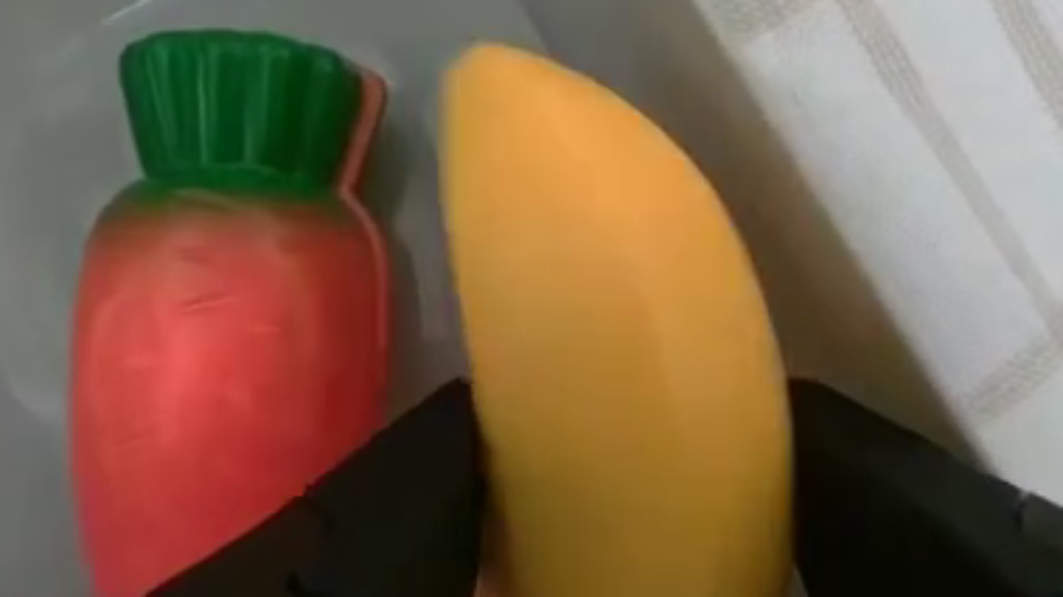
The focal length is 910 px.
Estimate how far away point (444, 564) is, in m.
0.080
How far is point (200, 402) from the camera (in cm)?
9.9
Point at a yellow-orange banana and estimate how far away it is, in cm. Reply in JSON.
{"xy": [607, 318], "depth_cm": 7.6}
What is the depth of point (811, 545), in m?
0.095
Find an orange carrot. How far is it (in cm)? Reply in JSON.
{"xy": [228, 360], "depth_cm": 10.0}
